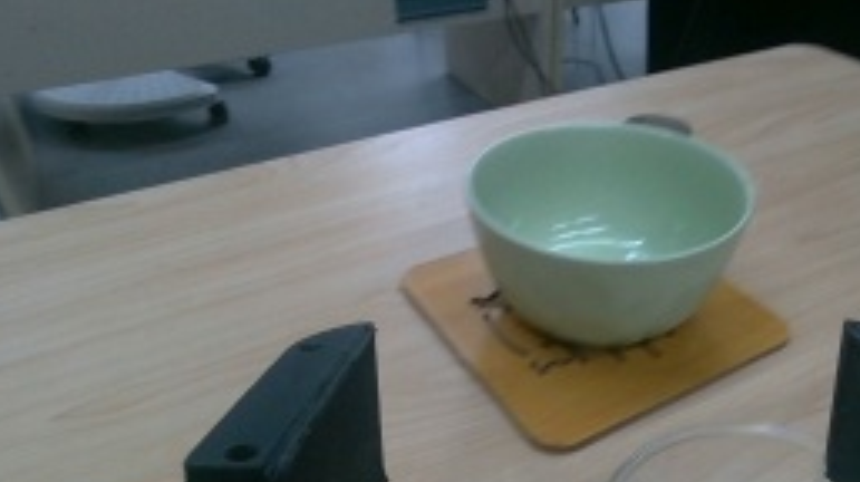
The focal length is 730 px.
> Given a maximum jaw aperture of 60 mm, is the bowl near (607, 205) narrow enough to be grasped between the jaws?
no
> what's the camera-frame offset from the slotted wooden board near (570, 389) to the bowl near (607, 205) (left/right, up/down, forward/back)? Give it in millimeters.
right: 21 mm, then up: 87 mm, then forward: 63 mm
